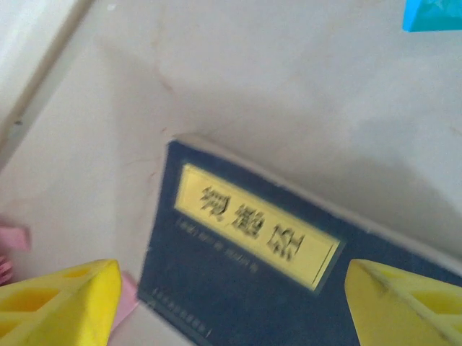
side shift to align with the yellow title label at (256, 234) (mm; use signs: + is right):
+13
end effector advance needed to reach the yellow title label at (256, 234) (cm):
5
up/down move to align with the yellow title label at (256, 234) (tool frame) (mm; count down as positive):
+24
